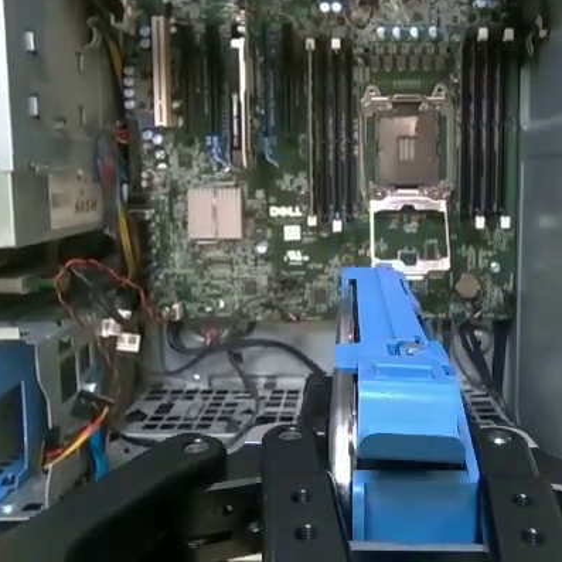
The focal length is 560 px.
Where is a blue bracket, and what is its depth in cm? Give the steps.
Pixel: (412, 421)
Opposite edges: (357, 411), (461, 400)
Size in the image = sqrt((461 - 357)^2 + (411 - 400)^2) = 105 px
Actual size ≈ 2.0 cm
Depth = focal length * actual size / size in the image = 560 * 2.0 / 105 = 10.7 cm
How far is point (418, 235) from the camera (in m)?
0.469
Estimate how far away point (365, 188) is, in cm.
46.2
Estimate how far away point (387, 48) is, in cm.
45.3
